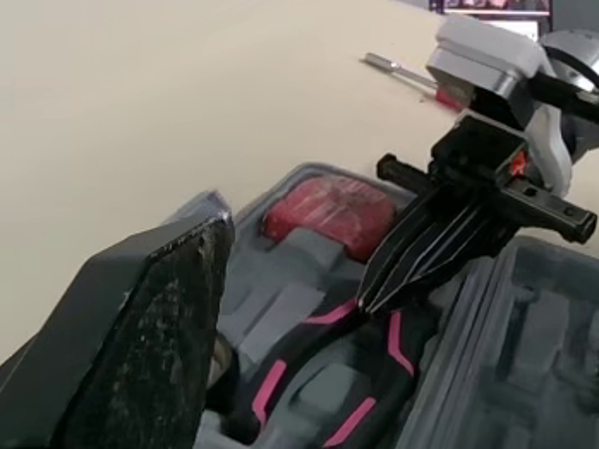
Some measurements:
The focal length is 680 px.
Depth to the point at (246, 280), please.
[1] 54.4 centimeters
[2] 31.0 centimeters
2
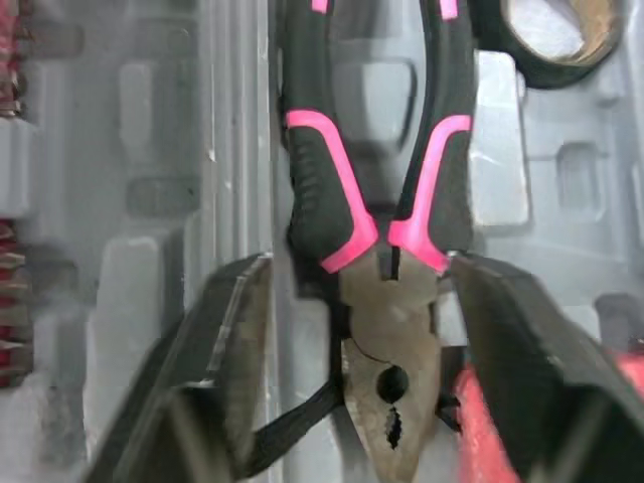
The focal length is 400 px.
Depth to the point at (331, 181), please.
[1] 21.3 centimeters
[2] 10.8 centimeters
2
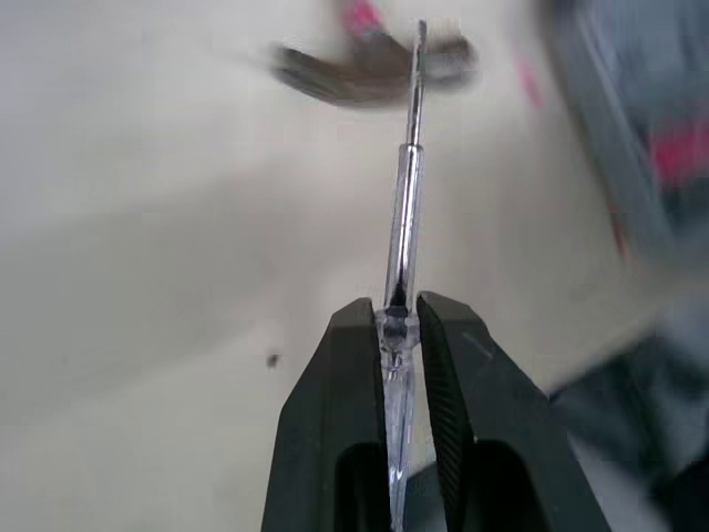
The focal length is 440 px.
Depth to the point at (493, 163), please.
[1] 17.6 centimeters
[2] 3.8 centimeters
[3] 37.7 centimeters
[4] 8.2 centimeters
1
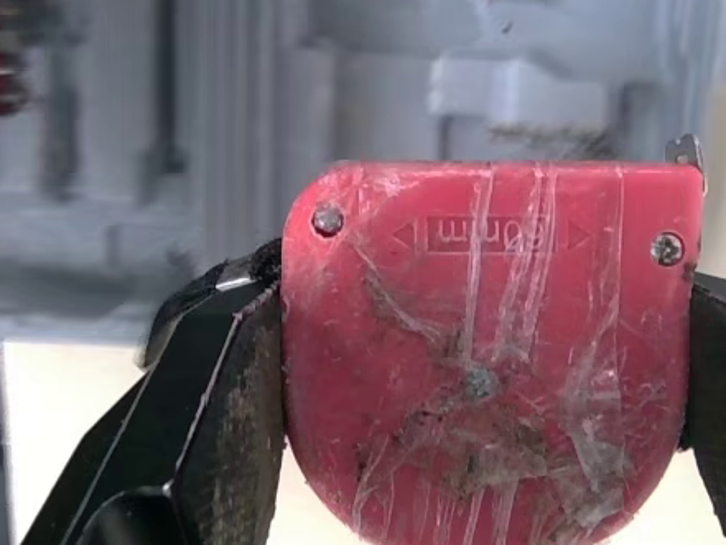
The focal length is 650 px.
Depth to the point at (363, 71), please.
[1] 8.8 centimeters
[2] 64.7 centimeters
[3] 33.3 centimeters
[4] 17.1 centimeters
4
